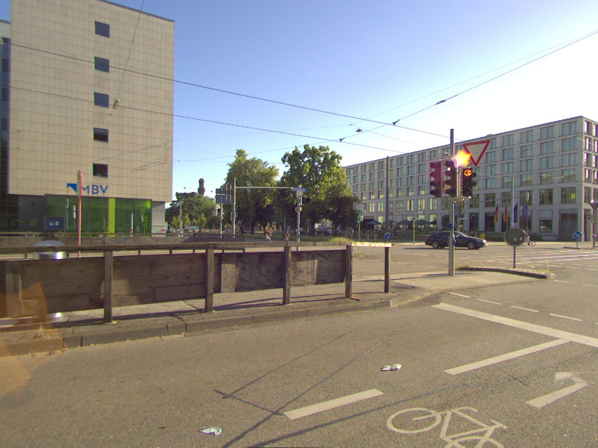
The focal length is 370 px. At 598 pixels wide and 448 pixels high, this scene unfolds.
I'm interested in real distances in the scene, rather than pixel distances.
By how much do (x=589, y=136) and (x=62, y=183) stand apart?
9050cm

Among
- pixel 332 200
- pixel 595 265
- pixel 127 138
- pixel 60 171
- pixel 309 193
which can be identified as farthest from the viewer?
pixel 309 193

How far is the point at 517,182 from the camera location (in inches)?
3205

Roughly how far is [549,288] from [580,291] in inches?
24.2

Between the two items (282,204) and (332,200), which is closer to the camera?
(332,200)

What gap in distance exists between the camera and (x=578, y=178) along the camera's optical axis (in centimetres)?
7196

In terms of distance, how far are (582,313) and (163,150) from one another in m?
38.0

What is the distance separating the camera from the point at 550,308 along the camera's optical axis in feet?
23.6

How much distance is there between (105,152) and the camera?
3527cm

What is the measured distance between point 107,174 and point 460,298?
35826mm

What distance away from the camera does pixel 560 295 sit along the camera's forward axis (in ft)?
28.1

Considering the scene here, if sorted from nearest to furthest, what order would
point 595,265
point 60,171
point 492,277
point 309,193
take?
point 492,277
point 595,265
point 60,171
point 309,193

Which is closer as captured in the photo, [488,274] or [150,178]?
[488,274]

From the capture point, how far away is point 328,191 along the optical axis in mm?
58870

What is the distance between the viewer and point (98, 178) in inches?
1375

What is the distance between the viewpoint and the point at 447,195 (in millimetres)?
11404

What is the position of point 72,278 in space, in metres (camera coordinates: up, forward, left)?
(-0.70, 4.75, 3.00)

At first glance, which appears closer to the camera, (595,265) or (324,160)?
(595,265)

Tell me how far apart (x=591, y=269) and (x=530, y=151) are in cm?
7706

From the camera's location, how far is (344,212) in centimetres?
5937

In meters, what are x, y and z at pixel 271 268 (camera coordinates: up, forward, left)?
(-0.74, 6.36, 0.49)

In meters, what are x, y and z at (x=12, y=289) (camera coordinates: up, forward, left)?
(-0.76, 4.35, 3.50)

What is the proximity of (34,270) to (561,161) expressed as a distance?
89.9 m
